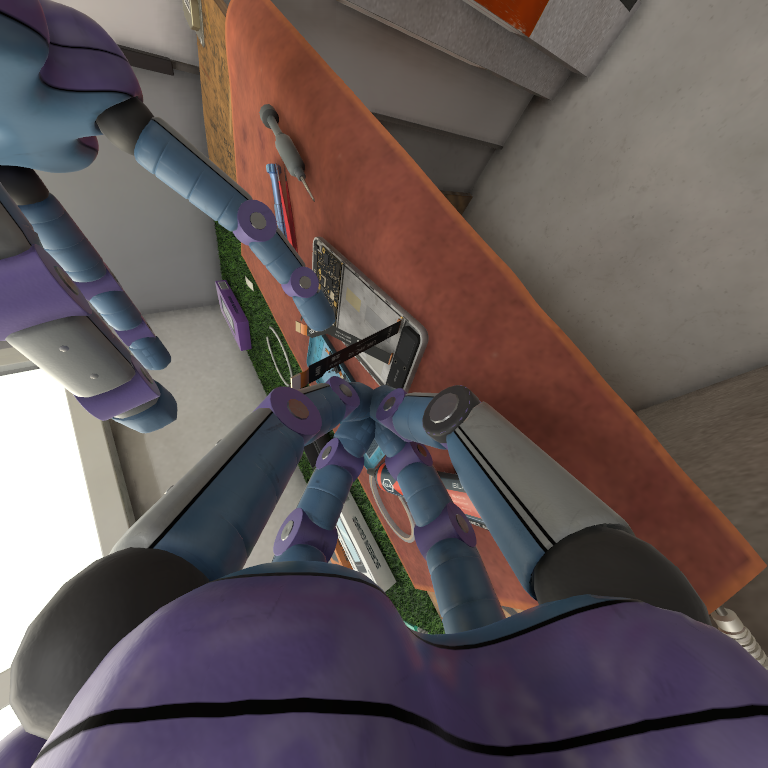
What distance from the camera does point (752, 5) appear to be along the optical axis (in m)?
0.44

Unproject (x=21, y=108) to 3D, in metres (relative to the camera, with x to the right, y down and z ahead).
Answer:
(-0.133, -0.101, 0.103)

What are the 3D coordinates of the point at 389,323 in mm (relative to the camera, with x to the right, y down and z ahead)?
(4, -43, 200)

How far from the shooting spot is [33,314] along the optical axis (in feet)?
0.26

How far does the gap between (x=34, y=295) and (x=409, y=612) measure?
44.7 cm

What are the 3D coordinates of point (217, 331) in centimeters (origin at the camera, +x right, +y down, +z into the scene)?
(-43.9, -13.8, 74.0)

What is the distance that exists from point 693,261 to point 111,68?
2.884ft

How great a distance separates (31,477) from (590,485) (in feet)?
2.61

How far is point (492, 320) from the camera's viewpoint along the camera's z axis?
0.511ft

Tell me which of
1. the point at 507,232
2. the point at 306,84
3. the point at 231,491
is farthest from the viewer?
the point at 507,232

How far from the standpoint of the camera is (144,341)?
0.744 ft

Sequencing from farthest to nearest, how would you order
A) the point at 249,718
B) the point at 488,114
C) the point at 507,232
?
1. the point at 507,232
2. the point at 488,114
3. the point at 249,718

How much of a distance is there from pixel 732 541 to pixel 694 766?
0.16m

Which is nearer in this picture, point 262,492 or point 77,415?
point 262,492

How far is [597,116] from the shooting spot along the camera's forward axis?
61.9 centimetres

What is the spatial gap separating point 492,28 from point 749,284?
65.5cm

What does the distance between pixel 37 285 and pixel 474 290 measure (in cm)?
17.0

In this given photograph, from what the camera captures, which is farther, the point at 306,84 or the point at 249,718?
the point at 306,84

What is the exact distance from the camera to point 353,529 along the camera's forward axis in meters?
0.38

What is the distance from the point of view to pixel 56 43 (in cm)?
10.3

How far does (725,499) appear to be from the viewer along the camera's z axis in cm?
27.6

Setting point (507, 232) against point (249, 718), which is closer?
point (249, 718)

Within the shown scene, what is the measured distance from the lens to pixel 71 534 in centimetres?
46.9
